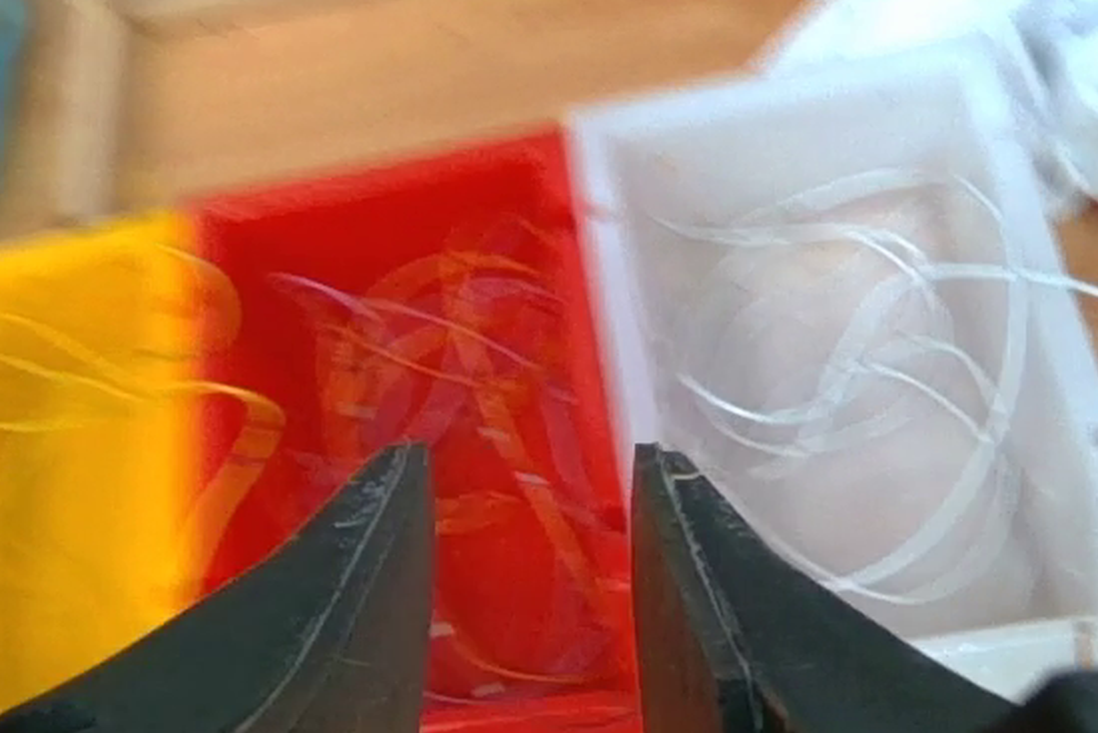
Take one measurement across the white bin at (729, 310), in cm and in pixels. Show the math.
Actual size ≈ 12.2 cm
Edge pixels: (615, 436), (1092, 349)
Size in the image = √((1092 - 615)² + (436 - 349)²) = 485 px
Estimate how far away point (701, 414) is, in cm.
41.3
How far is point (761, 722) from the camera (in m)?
0.07
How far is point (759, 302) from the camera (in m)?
0.42
